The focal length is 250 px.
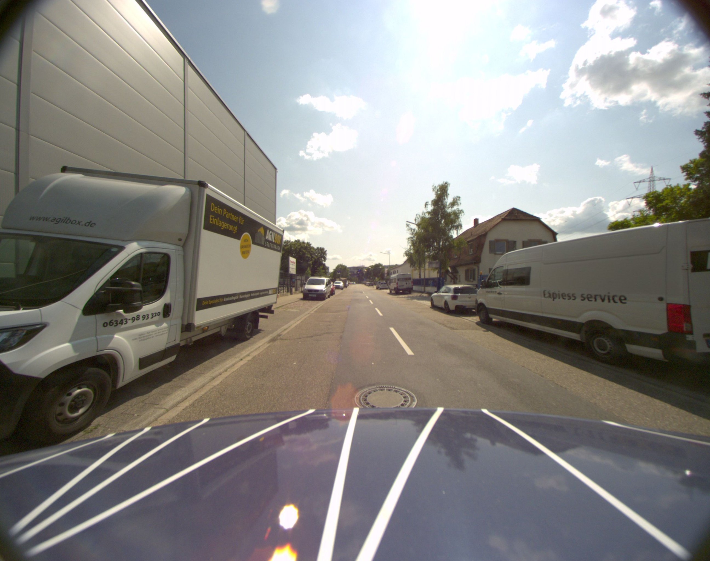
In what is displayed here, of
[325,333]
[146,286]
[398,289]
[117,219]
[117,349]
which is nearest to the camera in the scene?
[117,349]

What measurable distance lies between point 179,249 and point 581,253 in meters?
7.56

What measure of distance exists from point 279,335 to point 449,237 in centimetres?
2525

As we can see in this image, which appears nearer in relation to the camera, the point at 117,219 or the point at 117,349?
the point at 117,349

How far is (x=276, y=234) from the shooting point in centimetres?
742

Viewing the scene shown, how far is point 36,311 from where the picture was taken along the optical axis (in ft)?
7.66

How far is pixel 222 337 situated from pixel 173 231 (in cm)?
299

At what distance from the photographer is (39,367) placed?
2207 millimetres

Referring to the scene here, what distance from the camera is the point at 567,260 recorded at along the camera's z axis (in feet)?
18.2

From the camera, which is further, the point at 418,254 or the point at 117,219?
the point at 418,254

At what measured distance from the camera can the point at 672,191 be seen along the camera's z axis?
9.65m

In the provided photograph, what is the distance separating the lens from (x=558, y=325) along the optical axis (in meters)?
5.76

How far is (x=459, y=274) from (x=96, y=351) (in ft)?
110

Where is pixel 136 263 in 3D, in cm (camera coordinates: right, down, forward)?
(-276, -24, 312)

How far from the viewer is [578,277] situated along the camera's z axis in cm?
529

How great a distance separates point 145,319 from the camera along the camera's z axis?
10.6 ft

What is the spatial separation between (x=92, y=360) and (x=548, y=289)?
8229 mm

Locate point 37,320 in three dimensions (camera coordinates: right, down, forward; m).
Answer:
(-2.90, 0.34, 2.27)

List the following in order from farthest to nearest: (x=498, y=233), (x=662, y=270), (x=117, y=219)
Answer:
(x=498, y=233) → (x=662, y=270) → (x=117, y=219)

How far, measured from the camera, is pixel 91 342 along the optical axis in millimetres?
2597

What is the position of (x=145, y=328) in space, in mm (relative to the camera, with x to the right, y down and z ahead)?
(-2725, 575, 3217)

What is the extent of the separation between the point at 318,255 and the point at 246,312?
68634mm

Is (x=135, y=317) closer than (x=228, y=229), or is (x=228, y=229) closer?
(x=135, y=317)
